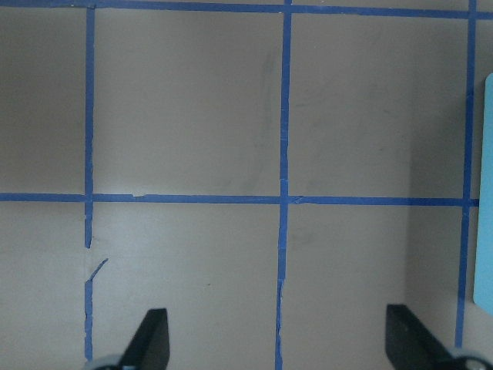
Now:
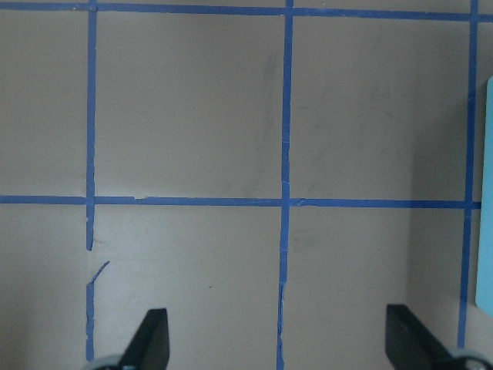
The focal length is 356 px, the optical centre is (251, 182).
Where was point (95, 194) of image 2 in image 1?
[94, 192]
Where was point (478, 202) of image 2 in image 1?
[476, 199]
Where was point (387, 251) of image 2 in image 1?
[385, 249]
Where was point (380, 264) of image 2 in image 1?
[378, 262]
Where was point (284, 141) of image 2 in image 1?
[283, 139]
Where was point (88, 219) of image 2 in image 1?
[86, 216]
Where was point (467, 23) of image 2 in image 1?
[466, 21]
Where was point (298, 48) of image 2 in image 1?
[297, 46]
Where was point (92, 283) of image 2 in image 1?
[90, 280]
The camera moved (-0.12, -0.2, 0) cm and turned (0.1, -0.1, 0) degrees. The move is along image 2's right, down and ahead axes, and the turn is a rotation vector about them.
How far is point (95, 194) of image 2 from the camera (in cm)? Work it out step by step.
Same point in image 1: (94, 192)
Lens distortion: small
With the camera's turn undone = (94, 192) rotated by (-0.1, 0.1, 0) degrees = (95, 193)
Parallax in y = 193 - 194 = -1 px, too small to triangulate
Depth by eye: about 45.0 cm
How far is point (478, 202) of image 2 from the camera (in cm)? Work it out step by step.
Same point in image 1: (476, 199)
Lens distortion: small
With the camera's turn undone = (476, 199) rotated by (-0.1, 0.1, 0) degrees = (477, 200)
Parallax in y = 200 - 202 = -2 px, too small to triangulate
Depth by eye: about 46.2 cm
